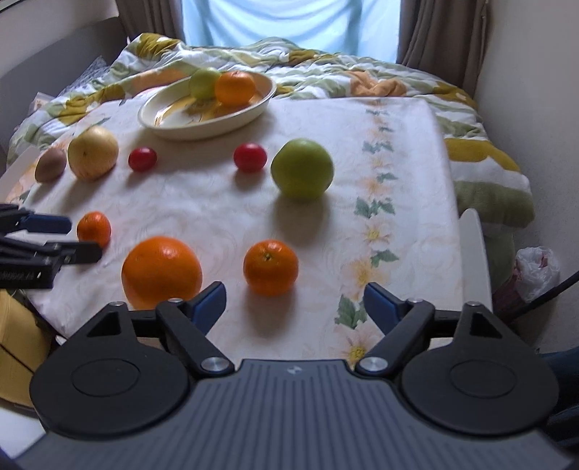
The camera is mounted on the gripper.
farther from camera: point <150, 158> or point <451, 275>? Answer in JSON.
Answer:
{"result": "point <150, 158>"}
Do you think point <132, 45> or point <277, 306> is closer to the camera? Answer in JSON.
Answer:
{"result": "point <277, 306>"}
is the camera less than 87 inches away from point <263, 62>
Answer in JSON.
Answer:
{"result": true}
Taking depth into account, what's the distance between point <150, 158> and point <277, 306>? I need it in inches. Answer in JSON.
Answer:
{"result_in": 8.4}
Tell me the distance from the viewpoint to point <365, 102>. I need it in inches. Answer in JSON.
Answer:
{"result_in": 14.6}
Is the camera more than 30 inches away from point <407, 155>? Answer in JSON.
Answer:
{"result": false}
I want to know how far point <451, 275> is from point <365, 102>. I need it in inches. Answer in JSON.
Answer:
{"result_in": 11.8}
